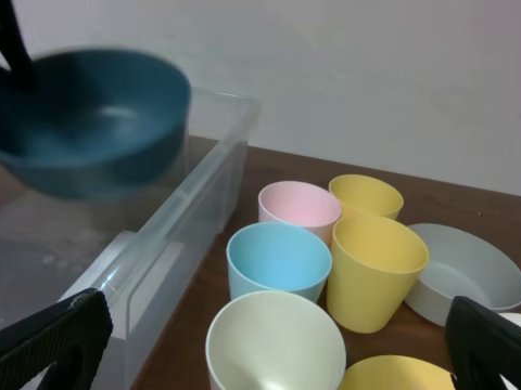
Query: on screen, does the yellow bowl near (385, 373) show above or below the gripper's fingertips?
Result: below
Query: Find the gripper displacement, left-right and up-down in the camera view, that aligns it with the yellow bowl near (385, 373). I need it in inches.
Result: right: 2.9; down: 5.2
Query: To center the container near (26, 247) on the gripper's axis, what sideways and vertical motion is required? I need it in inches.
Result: left: 9.5; down: 4.6
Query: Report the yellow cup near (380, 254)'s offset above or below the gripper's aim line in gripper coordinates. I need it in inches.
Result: down: 4.4
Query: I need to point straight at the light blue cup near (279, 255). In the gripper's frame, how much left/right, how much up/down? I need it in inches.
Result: right: 0.2; down: 3.9
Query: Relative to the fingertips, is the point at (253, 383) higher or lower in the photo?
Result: lower
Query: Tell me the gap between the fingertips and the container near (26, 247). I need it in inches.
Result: 13.5
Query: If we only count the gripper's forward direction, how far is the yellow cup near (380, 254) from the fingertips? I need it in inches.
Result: 7.8
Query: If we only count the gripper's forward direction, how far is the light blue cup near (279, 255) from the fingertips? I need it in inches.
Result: 6.9
